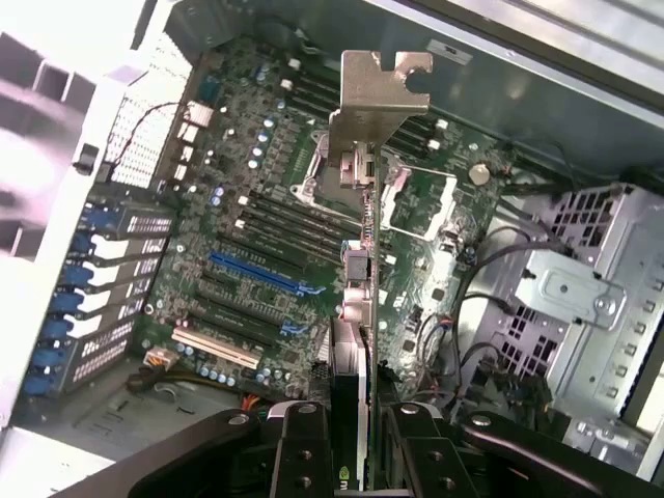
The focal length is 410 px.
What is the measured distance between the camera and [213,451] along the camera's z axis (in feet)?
0.287

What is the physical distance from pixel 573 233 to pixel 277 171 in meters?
0.278

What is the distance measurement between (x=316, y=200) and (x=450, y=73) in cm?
16.0

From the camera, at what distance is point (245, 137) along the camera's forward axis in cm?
38.9

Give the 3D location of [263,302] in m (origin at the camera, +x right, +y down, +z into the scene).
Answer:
(-0.066, 0.047, 0.398)

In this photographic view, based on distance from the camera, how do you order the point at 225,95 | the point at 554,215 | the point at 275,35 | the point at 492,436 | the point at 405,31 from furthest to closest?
1. the point at 554,215
2. the point at 225,95
3. the point at 275,35
4. the point at 405,31
5. the point at 492,436

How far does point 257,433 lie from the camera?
0.098 meters

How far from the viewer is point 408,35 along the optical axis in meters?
0.276

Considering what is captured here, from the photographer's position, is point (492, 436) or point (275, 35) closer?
point (492, 436)

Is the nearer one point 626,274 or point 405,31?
point 405,31

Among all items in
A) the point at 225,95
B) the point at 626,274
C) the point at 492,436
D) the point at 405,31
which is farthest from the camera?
the point at 225,95

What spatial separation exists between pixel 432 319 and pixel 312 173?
184 millimetres

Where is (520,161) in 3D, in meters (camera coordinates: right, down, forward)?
(0.190, -0.093, 0.409)

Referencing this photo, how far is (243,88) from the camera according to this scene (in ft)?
1.268

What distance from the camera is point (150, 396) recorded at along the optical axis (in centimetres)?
34.6

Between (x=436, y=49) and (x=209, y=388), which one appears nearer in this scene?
(x=436, y=49)

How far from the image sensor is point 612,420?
0.323 m

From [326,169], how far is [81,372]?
10.52 inches

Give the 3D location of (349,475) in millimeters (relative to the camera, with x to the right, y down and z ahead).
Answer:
(6, 68, 125)

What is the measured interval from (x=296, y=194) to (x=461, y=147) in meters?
0.166

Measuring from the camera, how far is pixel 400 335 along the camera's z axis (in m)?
0.404

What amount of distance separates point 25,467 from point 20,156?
0.296 m

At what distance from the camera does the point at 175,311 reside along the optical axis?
1.305 ft
